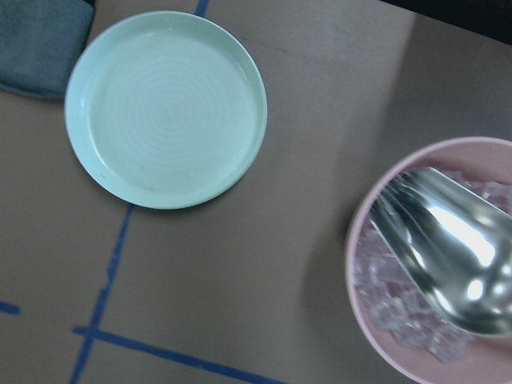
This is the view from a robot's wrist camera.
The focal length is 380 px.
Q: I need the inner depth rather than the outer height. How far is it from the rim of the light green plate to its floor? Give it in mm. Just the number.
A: 13
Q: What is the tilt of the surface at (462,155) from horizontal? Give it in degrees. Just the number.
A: 70
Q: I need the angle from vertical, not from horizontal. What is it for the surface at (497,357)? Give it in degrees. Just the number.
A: 14
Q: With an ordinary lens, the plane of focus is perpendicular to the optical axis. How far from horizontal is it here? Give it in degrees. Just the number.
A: 1
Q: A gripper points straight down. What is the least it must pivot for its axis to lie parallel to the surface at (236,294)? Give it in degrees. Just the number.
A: 90
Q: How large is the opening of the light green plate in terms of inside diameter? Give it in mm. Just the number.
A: 179
